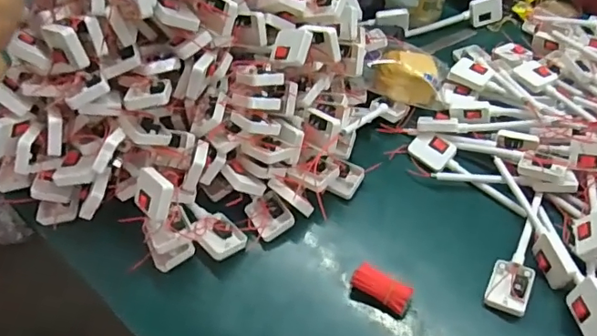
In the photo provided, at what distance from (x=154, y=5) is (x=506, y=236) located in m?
0.414

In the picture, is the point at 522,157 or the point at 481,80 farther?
the point at 481,80

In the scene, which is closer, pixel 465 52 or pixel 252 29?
pixel 252 29

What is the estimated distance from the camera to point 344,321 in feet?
1.566

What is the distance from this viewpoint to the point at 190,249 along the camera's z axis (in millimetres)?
515

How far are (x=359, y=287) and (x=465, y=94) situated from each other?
0.285 metres

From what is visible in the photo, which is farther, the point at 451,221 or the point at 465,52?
the point at 465,52

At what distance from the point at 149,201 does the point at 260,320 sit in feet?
0.494

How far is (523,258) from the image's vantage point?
489mm

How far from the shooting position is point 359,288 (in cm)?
48.5

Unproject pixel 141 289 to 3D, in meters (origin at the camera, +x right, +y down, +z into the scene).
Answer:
(-0.146, 0.114, 0.509)

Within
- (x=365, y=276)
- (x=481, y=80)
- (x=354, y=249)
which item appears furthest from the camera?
(x=481, y=80)

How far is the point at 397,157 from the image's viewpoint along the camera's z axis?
595 mm

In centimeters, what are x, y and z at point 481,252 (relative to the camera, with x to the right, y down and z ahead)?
(18.8, 8.7, 51.3)

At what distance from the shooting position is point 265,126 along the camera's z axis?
51.3 cm

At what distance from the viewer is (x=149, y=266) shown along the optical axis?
1.699 ft

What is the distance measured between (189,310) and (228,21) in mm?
278

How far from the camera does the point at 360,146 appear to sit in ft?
2.044

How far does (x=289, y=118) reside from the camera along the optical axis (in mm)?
545

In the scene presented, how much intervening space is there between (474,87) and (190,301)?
0.400m

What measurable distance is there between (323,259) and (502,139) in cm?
24.5

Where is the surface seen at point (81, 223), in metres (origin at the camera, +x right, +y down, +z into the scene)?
(-0.218, 0.056, 0.552)

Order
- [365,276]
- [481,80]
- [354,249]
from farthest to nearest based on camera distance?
1. [481,80]
2. [354,249]
3. [365,276]
